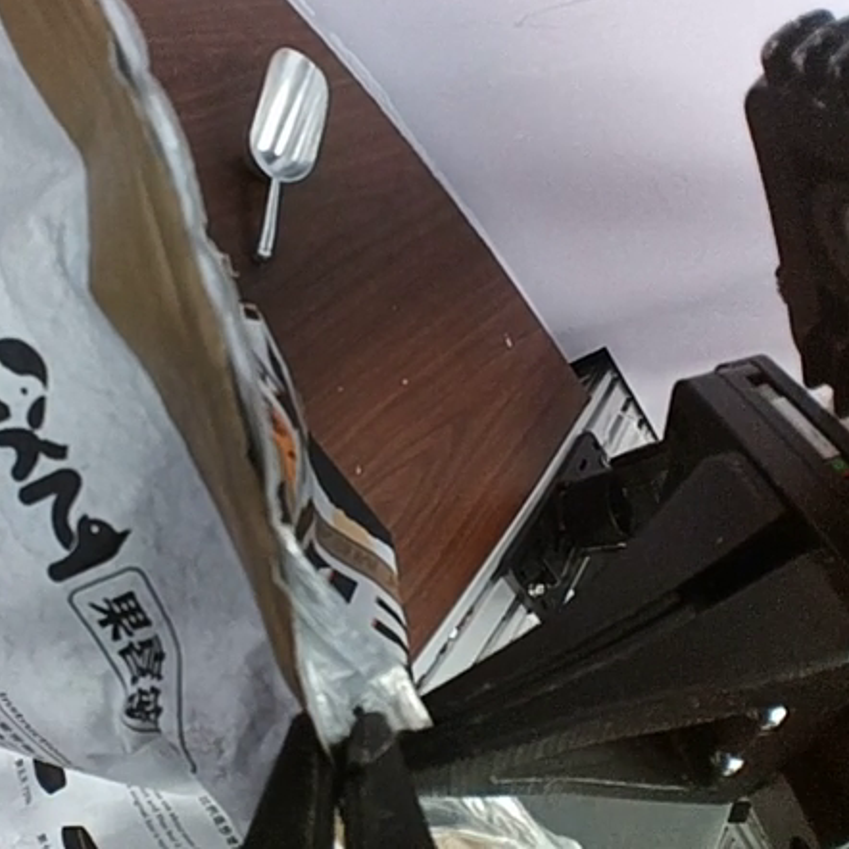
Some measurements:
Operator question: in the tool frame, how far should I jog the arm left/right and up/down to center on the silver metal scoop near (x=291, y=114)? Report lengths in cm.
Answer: left: 3.6cm, then up: 10.1cm
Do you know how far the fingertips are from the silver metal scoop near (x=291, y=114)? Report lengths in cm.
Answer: 44.2cm
